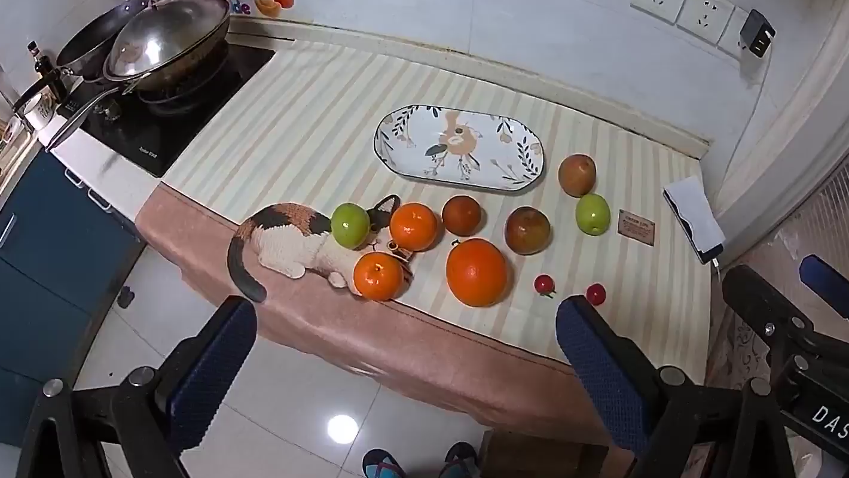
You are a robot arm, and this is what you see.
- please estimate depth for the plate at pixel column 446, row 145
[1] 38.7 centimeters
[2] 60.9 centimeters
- [2]
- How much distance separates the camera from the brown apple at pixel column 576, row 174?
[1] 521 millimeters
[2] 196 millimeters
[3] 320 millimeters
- [1]
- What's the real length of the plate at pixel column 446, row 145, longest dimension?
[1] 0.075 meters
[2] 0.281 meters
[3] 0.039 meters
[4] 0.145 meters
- [2]
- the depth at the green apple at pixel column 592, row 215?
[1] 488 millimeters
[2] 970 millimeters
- [1]
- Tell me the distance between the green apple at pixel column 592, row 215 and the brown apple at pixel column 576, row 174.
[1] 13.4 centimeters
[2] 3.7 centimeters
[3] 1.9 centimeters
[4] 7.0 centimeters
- [4]
